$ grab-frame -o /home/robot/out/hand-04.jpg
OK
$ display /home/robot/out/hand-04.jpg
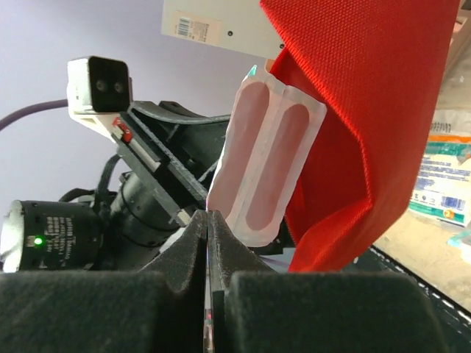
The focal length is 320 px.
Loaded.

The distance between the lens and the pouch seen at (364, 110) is 4.4 in.
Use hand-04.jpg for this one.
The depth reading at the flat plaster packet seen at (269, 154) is 5.7 in.
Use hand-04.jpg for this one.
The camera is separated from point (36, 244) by 7.8 in.
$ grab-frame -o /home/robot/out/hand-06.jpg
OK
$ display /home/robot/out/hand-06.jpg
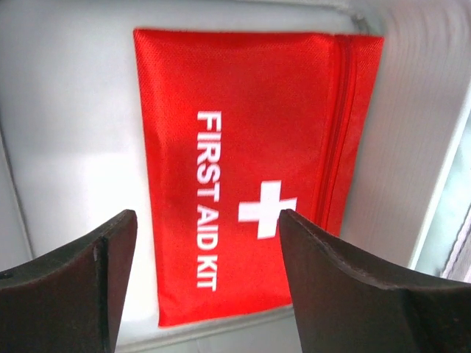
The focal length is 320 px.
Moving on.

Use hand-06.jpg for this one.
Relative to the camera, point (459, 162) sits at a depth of 6.4 in.
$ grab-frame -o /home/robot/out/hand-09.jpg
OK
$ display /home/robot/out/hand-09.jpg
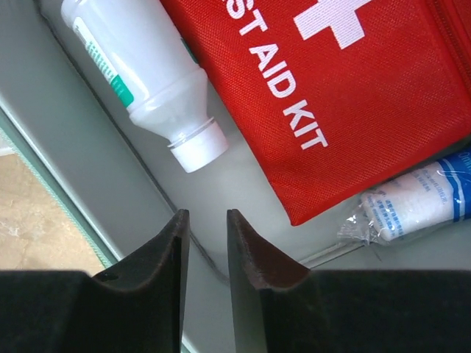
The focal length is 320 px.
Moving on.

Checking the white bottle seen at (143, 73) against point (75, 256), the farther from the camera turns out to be point (75, 256).
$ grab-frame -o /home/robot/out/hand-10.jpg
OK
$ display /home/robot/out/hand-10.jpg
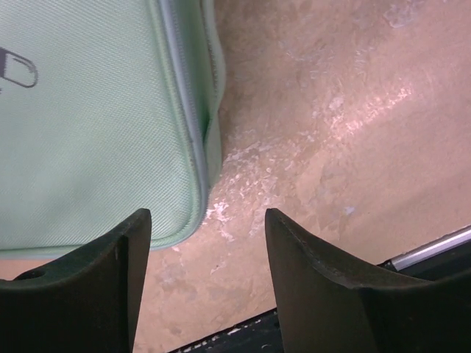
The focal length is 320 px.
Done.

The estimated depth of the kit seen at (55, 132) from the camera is 7.1 in.
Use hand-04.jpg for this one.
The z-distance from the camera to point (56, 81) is 27.3 in.
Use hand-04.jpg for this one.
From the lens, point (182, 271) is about 3.0 in away.
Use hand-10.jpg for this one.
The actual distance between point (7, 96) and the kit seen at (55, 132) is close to 1.3 in.
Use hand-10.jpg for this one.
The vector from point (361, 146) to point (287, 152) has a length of 2.2 in.
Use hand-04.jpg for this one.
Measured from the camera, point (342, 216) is 6.0 in away.
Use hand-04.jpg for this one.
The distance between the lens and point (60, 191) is 29.7 in.
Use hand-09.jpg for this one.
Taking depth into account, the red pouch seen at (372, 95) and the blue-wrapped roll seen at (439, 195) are 2.4 in apart.
